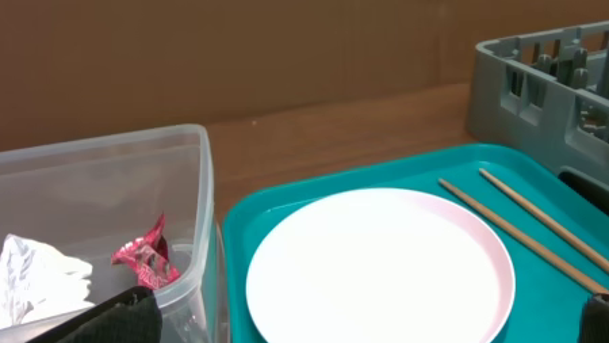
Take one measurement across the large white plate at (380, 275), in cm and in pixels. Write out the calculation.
Real size ≈ 17.8 cm
Edges: (246, 289), (513, 289)
Apparent size = 513 − 246 = 267 px
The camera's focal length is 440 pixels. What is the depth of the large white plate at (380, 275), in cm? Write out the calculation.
Depth = focal length × real size / apparent size = 440 × 17.8 / 267 = 29.3 cm
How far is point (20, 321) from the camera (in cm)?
26.1
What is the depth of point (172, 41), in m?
0.53
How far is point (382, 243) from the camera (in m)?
0.35
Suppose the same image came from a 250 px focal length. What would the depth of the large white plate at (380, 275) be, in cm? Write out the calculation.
Depth = focal length × real size / apparent size = 250 × 17.8 / 267 = 16.7 cm
